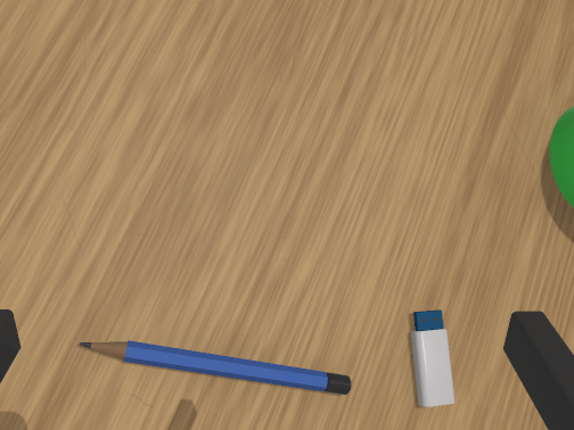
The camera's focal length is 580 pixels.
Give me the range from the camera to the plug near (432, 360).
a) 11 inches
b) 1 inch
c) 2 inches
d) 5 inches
a
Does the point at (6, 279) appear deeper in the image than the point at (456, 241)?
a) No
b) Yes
a
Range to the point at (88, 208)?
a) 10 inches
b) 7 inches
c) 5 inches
a
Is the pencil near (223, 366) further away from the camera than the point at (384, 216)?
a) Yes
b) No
b
